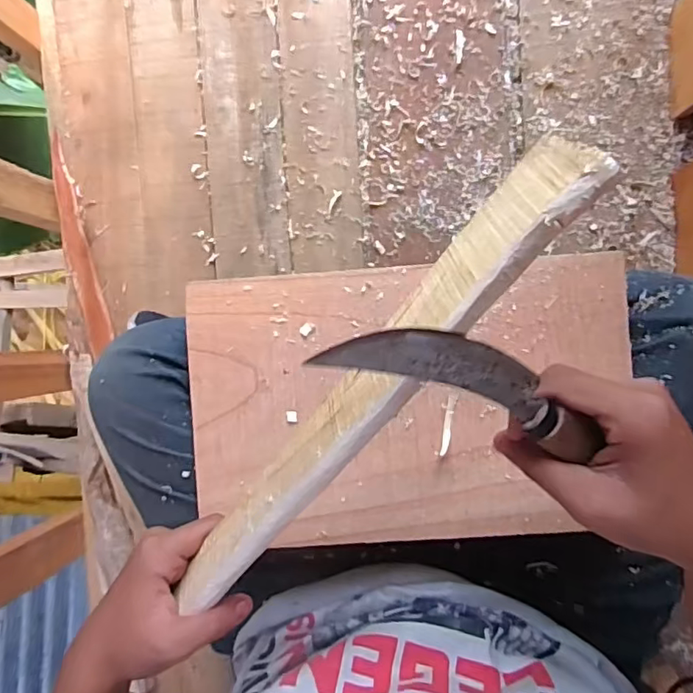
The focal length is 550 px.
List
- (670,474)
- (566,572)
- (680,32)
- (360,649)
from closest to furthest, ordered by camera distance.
(670,474) → (360,649) → (566,572) → (680,32)

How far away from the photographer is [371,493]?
1.354 ft

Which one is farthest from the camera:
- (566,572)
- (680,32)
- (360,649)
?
(680,32)

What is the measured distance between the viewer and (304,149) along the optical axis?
0.636 metres

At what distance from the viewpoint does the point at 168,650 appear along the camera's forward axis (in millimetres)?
336

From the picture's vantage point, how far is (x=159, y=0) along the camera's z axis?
0.645 metres

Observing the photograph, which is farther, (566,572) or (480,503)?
(566,572)

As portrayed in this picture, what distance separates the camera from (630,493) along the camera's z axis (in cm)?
25.5

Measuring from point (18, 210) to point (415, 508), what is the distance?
1.725ft

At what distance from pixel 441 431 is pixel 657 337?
0.579 feet

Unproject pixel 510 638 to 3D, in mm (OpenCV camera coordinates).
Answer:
(116, 207, 393)

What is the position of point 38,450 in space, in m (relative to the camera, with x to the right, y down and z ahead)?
(-0.920, 0.311, 1.658)

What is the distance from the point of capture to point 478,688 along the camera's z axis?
0.366 metres

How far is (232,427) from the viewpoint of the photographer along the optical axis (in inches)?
16.55

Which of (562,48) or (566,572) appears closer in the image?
(566,572)

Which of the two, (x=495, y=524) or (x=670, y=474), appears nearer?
(x=670, y=474)

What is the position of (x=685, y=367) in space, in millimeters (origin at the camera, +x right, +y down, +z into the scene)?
(248, 15, 405)

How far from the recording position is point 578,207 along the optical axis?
0.634 feet

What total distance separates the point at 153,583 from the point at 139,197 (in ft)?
1.539

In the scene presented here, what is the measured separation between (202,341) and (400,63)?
405mm

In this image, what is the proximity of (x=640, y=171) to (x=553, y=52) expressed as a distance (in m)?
0.157

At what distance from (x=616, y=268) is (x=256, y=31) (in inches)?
18.98

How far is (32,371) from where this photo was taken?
61.6 cm
